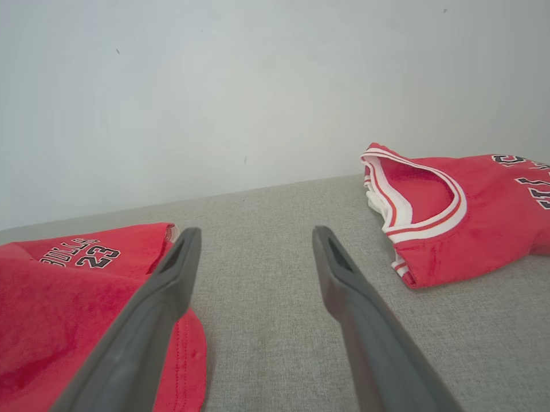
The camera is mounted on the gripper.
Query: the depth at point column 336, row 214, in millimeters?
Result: 307mm
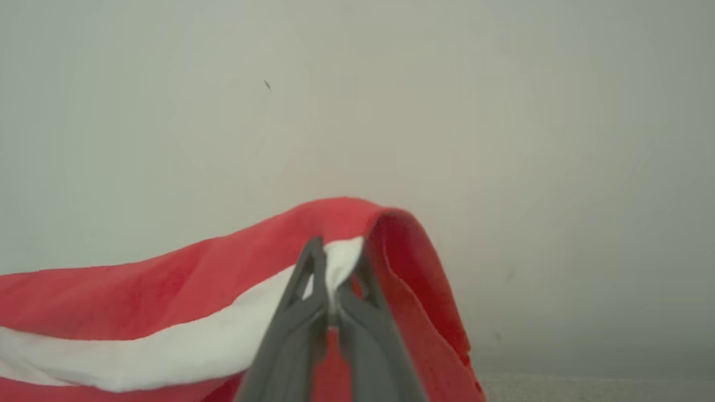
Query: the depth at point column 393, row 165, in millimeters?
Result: 352mm
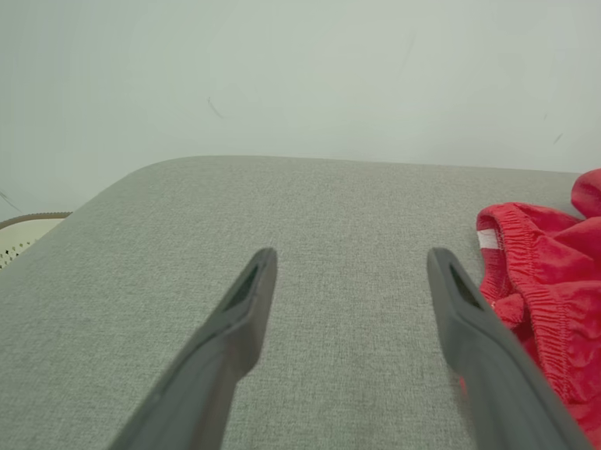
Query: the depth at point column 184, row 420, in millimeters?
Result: 63mm
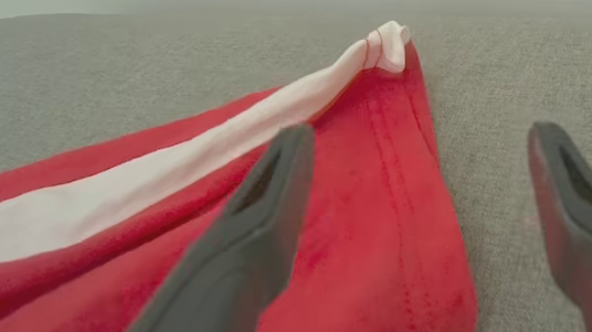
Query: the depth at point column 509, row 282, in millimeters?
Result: 130mm
